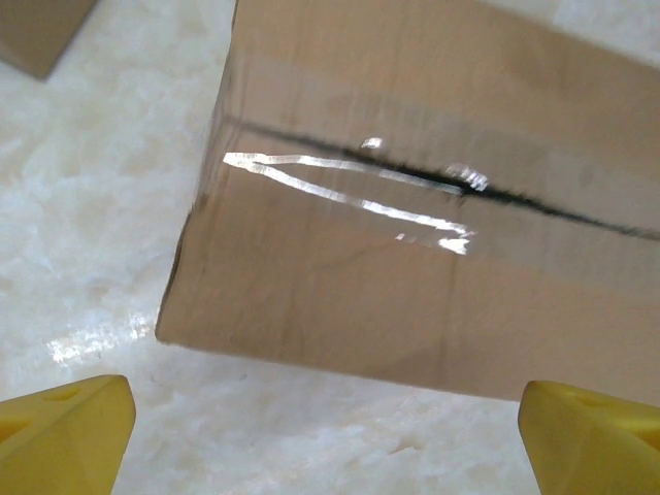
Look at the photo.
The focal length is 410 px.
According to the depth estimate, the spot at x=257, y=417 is 0.28 meters from the camera.
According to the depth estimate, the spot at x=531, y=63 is 0.15 meters from the camera.
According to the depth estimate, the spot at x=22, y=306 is 0.25 meters from the camera.
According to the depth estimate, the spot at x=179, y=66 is 0.28 meters from the camera.
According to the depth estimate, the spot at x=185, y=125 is 0.28 meters from the camera.
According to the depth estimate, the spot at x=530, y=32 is 0.15 meters from the camera.
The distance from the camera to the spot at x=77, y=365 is 0.26 meters.
